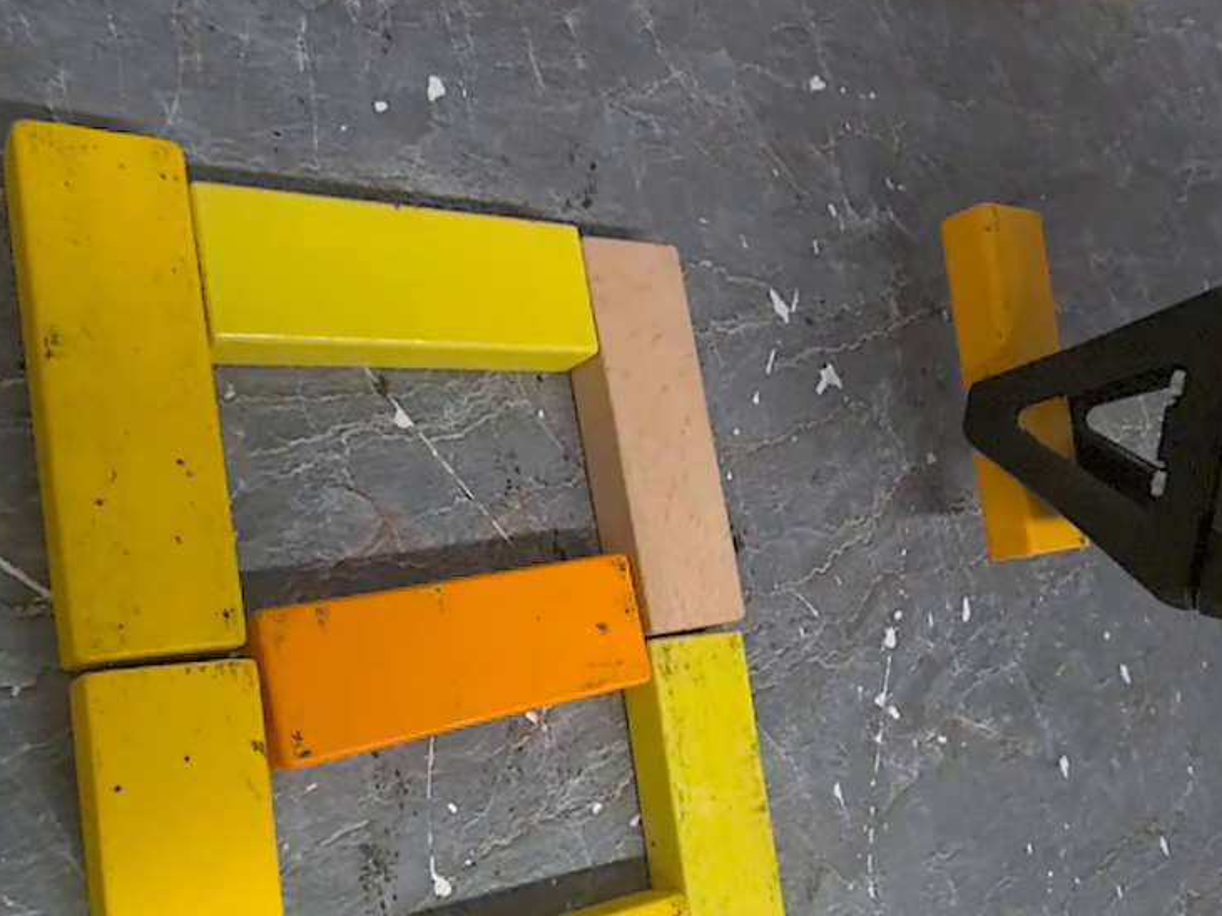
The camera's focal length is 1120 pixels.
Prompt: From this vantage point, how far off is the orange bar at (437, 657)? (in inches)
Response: 8.8 in

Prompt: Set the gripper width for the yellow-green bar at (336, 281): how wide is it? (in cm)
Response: 3.2 cm

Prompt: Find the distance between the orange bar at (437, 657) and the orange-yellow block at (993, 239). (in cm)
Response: 18.8 cm

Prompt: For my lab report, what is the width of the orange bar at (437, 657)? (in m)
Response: 0.027 m

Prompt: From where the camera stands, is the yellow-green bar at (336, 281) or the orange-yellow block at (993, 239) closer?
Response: the yellow-green bar

